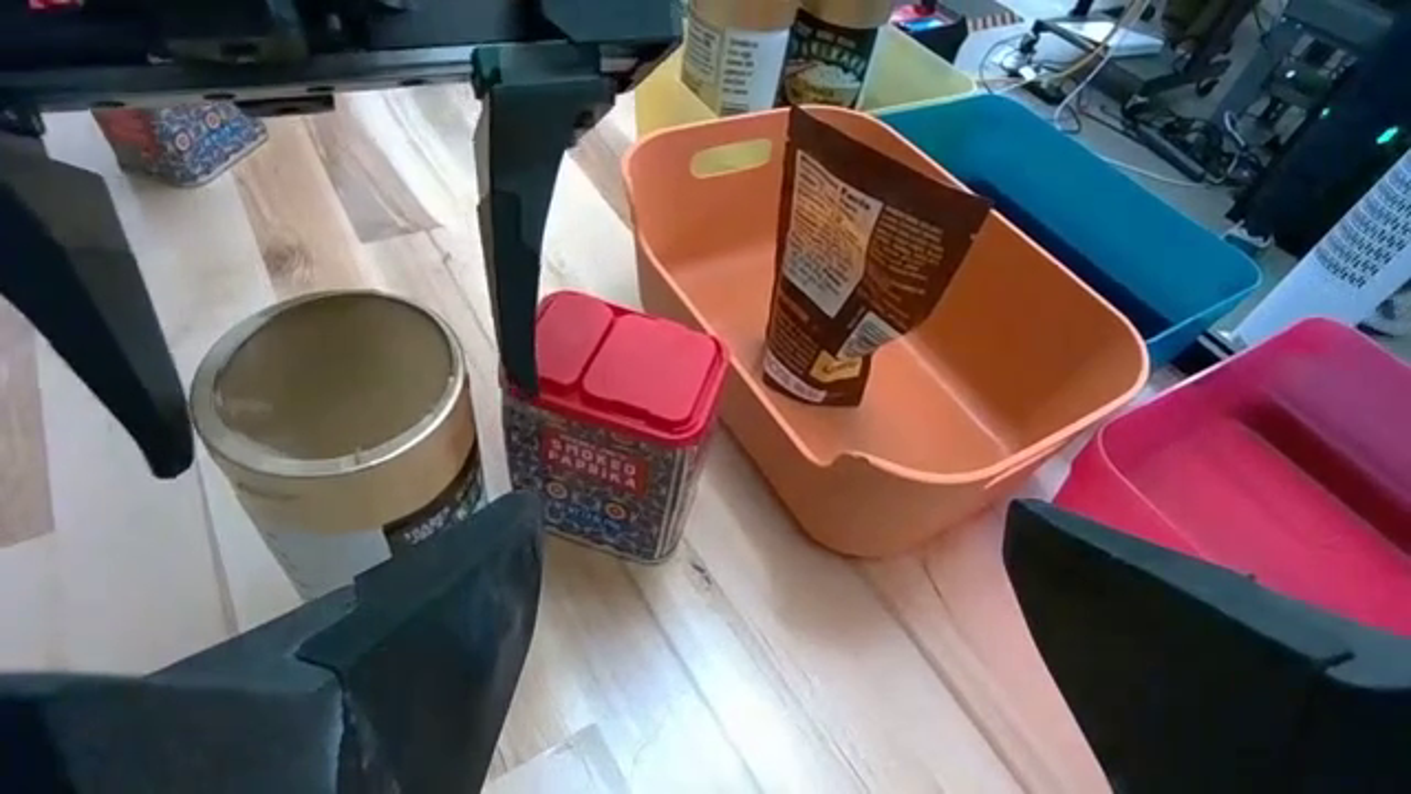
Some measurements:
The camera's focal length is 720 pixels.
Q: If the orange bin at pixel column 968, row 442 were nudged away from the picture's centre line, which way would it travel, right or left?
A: right
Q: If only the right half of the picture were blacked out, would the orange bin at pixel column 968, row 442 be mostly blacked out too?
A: yes
